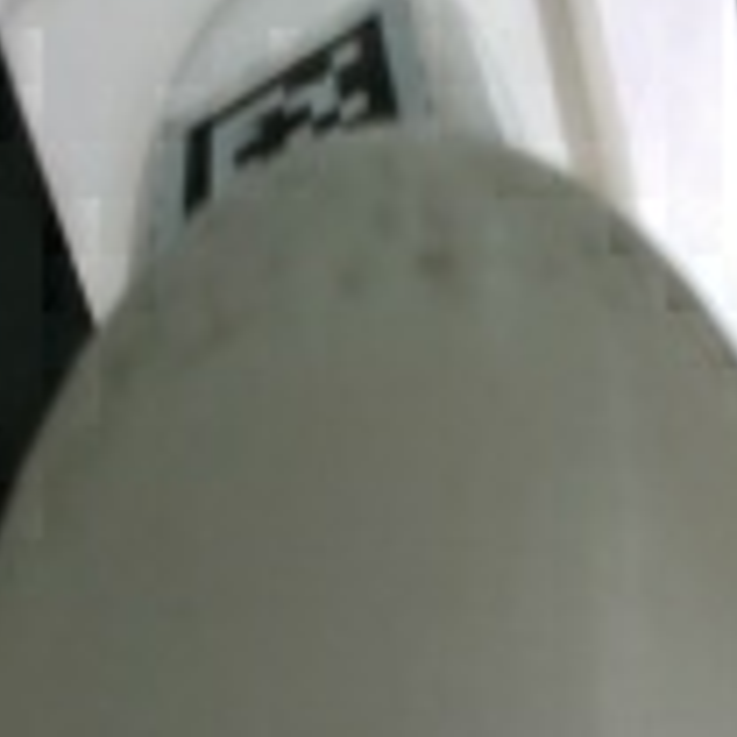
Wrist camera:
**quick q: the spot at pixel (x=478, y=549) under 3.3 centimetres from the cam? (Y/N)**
N

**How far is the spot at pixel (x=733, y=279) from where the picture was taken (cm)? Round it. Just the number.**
18

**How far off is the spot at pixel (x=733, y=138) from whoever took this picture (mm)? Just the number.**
175

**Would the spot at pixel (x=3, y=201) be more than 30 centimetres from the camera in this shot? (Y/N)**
N

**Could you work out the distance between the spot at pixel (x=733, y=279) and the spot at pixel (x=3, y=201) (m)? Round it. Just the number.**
0.12

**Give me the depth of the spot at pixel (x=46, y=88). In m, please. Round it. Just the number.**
0.12

